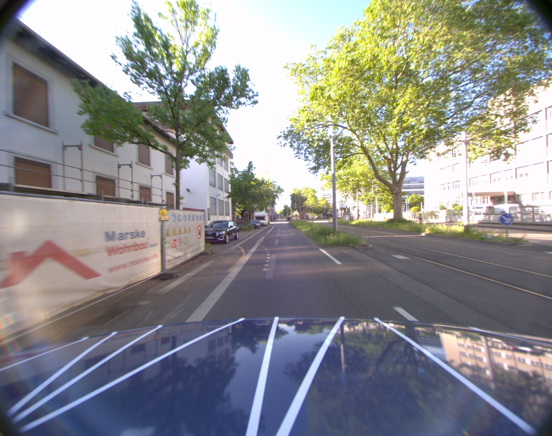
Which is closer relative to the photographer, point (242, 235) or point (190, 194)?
point (242, 235)

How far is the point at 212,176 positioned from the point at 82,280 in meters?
24.0

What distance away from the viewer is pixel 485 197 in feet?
146

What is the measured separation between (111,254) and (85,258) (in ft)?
1.56

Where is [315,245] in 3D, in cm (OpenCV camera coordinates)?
(214, 138, 1073)

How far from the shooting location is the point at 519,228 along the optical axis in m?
17.9

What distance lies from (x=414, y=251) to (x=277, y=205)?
1939 inches

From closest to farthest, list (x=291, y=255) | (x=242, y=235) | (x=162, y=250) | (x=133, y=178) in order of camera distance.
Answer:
(x=162, y=250), (x=291, y=255), (x=133, y=178), (x=242, y=235)

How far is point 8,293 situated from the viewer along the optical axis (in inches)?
93.1

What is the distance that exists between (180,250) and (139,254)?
1.95m

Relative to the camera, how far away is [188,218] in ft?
23.3

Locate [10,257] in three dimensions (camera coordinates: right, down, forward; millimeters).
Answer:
(-3290, 457, 2391)

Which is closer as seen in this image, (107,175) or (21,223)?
(21,223)

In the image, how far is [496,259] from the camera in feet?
22.4

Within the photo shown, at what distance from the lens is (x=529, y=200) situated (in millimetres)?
36332

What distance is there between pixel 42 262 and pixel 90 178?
29.2ft

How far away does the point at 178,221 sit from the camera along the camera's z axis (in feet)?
20.7

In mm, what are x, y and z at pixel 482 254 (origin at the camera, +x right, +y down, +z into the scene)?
(8167, 1346, 7693)

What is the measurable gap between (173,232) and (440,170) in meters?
62.1

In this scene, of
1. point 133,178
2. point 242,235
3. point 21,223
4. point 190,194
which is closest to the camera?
point 21,223

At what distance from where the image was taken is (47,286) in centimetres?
275

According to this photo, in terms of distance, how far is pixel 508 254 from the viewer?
7533 mm

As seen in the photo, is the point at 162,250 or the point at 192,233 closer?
the point at 162,250
